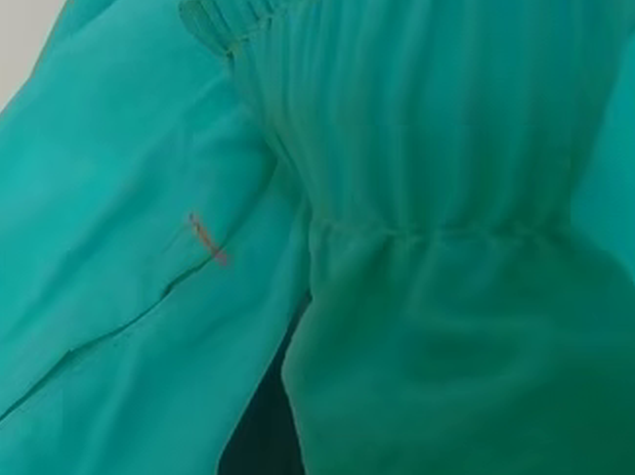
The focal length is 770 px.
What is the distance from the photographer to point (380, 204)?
0.066 metres

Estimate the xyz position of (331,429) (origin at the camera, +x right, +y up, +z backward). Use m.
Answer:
(0.001, -0.015, -0.062)

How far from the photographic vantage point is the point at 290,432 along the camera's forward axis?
64 millimetres

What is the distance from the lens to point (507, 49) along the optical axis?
61 mm

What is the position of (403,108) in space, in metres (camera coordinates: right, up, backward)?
(0.007, 0.011, -0.063)

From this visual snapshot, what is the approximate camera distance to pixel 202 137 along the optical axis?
11.3 cm

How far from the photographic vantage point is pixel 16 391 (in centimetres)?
10.9

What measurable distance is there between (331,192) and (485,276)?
0.016m

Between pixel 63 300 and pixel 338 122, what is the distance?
0.062 m

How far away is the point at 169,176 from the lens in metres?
0.113

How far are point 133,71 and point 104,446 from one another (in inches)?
2.24

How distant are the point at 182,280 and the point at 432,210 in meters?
0.052

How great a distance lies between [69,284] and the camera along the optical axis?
113 mm

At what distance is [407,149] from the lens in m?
0.063

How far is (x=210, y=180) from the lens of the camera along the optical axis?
11.0cm

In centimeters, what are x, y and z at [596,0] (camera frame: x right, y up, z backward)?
(2.3, 2.0, -6.2)
